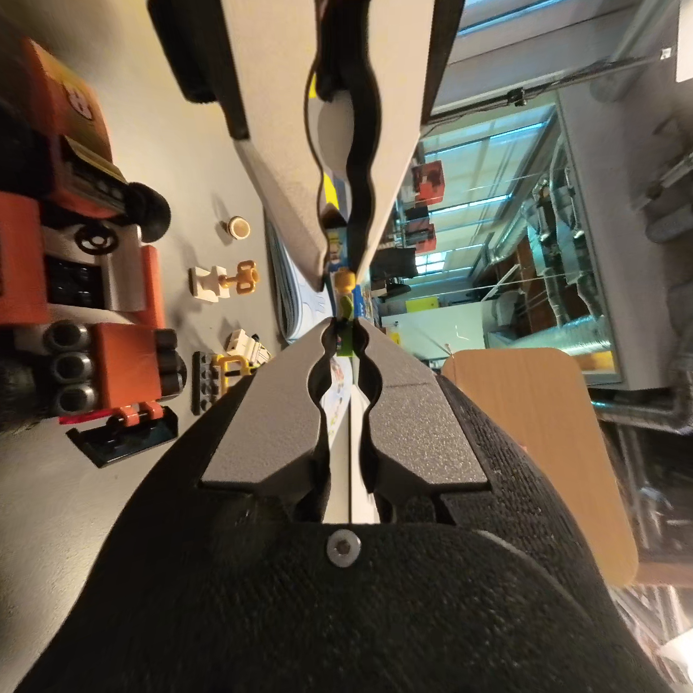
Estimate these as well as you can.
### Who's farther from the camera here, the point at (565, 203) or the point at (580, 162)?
the point at (565, 203)

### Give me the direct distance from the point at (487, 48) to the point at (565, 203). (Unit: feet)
5.8 ft

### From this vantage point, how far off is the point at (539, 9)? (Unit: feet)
8.2 ft

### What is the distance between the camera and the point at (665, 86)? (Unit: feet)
8.0 ft

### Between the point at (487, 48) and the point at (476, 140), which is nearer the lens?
the point at (487, 48)

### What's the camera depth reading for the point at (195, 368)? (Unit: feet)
0.5 ft

